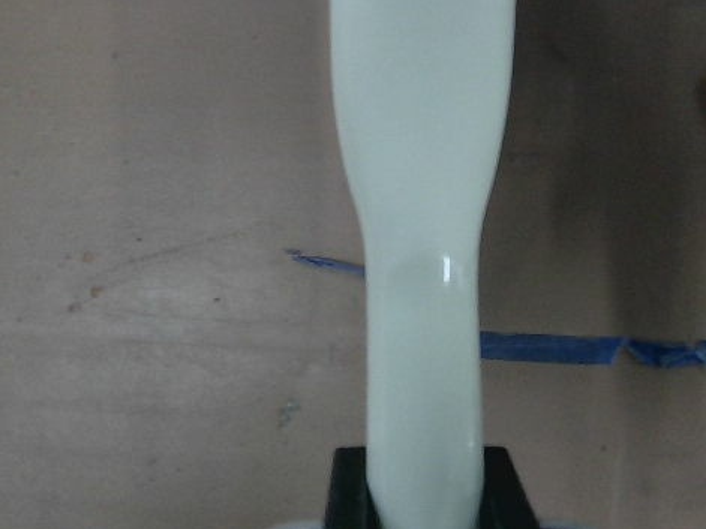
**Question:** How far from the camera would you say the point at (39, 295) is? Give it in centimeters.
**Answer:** It's about 28.5 cm away.

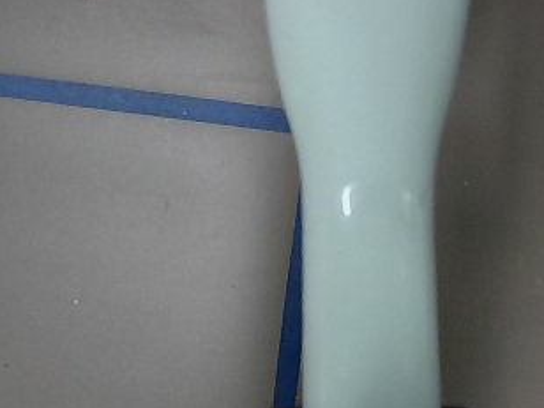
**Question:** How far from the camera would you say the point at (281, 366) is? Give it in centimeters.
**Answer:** It's about 36.9 cm away.

